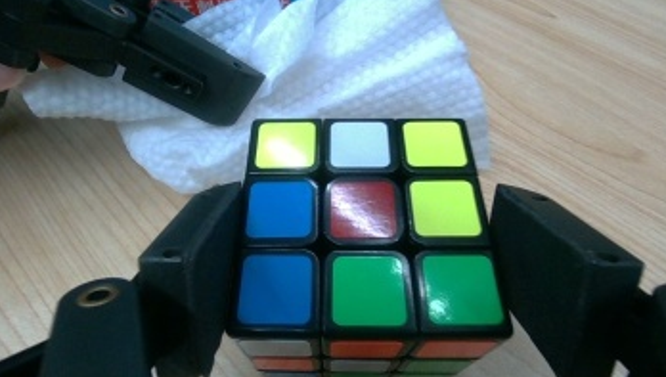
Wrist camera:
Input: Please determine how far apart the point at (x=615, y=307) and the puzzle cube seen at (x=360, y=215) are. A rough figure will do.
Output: 0.04 m
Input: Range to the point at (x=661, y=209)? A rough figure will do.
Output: 0.16 m
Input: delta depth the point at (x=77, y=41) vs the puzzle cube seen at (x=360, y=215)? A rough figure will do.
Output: 0.03 m
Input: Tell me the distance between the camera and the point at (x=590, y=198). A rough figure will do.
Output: 0.16 m
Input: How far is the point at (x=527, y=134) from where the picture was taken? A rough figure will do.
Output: 0.18 m
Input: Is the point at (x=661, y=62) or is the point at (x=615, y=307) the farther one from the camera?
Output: the point at (x=661, y=62)
